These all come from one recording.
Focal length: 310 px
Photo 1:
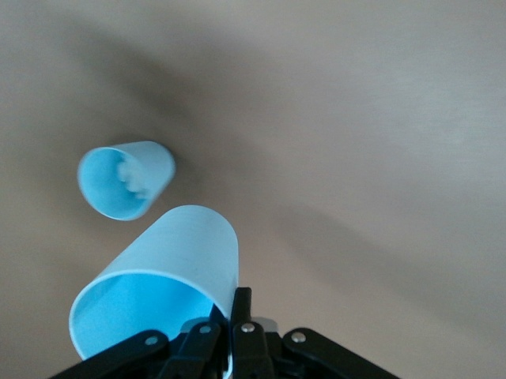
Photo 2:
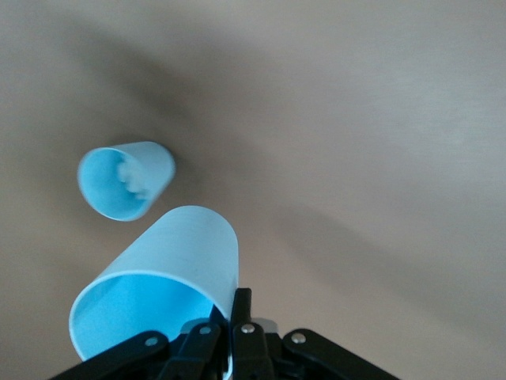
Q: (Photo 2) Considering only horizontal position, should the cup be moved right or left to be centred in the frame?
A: right
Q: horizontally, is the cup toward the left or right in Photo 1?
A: left
